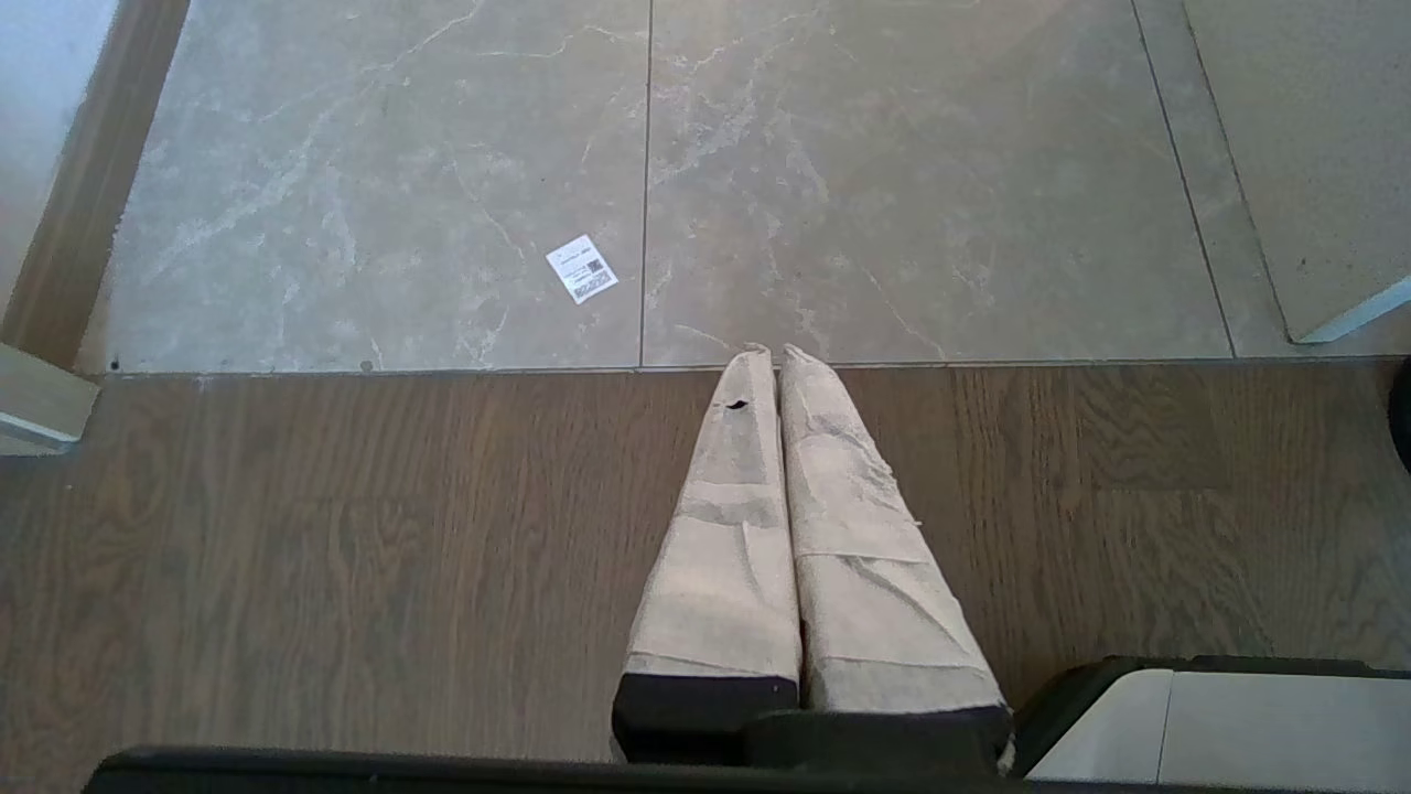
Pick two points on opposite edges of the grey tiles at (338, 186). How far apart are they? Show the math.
Physical span ≈ 59.3 cm
Edge pixels: (132, 186), (641, 186)
Span in pixels = 641 - 132 = 509 px
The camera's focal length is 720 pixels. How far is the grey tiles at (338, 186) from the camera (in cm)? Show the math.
Distance = focal length * physical span / span in pixels = 720 * 59.3 / 509 = 83.9 cm
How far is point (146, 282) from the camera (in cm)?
78.7
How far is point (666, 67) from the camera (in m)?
0.888
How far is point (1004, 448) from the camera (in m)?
0.712
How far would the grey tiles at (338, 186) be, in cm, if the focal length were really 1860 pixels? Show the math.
Distance = focal length * physical span / span in pixels = 1860 * 59.3 / 509 = 216.7 cm
